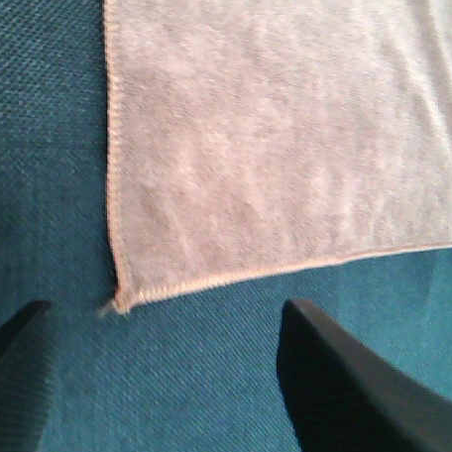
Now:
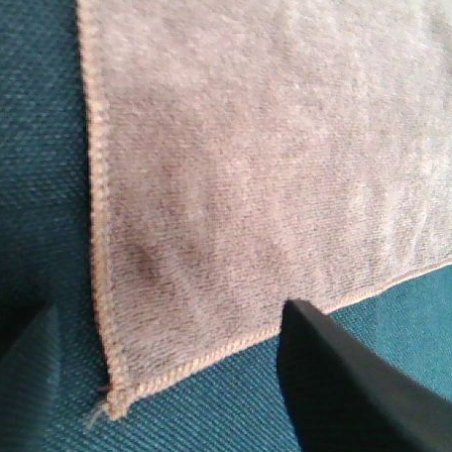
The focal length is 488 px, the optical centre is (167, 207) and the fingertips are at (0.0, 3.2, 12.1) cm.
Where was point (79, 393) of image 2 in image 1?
[95, 293]
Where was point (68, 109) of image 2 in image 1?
[95, 81]
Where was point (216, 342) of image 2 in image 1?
[200, 273]
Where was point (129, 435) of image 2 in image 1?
[131, 335]
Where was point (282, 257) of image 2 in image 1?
[254, 215]
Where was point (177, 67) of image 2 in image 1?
[173, 59]
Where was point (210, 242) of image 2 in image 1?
[196, 193]
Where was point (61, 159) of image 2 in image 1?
[89, 115]
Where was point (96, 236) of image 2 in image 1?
[111, 173]
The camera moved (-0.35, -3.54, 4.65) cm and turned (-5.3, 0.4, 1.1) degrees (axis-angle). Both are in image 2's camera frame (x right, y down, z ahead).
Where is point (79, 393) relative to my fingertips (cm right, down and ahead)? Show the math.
In image 1: (95, 293)
Lens distortion: small
Corrected for the turn = (95, 293) rotated by (5.3, -0.4, -1.1) degrees = (94, 249)
Shift in y = 249 - 393 = -144 px
Pixels from centre = 249 - 207 = 42 px
Depth = (focal length * move down - pixels from centre * move ahead) / shift = (488 * (-3.54) - 42 * 4.65) / (-144) = (-1727.52 - 195.3) / (-144) = -1922.82 / (-144) = 13.4 cm
Right of the camera = (x - centre x) * depth / focal length = (79 - 167) * 13.4 / 488 = -2.4 cm
Down from the camera = (y - centre y) * depth / focal length = (393 - 207) * 13.4 / 488 = 5.1 cm
Offset = (right, down, depth) - fingertips = (-2.4, 5.1, 13.4) - (0.0, 3.2, 12.1) = (-2.4, 1.9, 1.3) cm
Between the fingers? no
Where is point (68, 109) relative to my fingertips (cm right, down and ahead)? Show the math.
In image 1: (95, 81)
Lens distortion: small
Corrected for the turn = (95, 81) rotated by (5.3, -0.4, -1.1) degrees = (86, 33)
Shift in y = 33 - 109 = -76 px
Pixels from centre = 33 - 207 = -174 px
Depth = (focal length * move down - pixels from centre * move ahead) / shift = (488 * (-3.54) - (-174) * 4.65) / (-76) = (-1727.52 - (-809.1)) / (-76) = -918.42 / (-76) = 12.1 cm
Right of the camera = (x - centre x) * depth / focal length = (68 - 167) * 12.1 / 488 = -2.5 cm
Down from the camera = (y - centre y) * depth / focal length = (109 - 207) * 12.1 / 488 = -2.4 cm
Offset = (right, down, depth) - fingertips = (-2.5, -2.4, 12.1) - (0.0, 3.2, 12.1) = (-2.5, -5.6, 0.0) cm
Between the fingers? no
